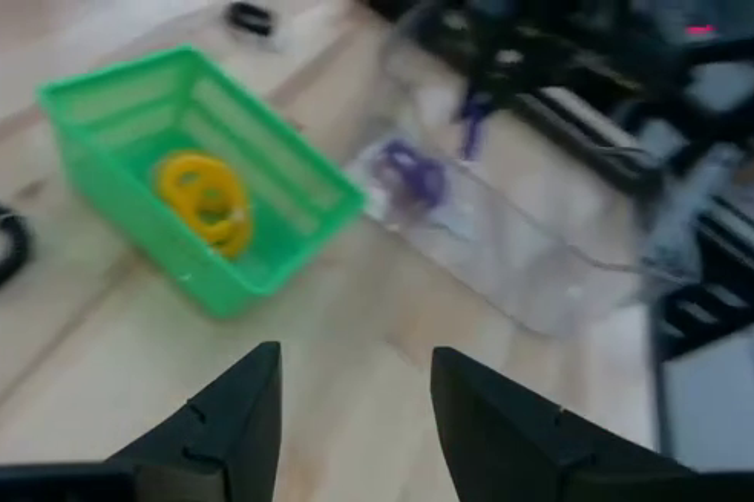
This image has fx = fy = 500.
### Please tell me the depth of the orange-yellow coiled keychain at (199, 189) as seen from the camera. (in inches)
12.1

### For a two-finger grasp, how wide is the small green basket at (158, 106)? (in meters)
0.158

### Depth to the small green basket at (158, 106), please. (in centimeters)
32.7

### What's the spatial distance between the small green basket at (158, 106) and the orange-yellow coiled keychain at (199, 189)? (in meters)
0.070

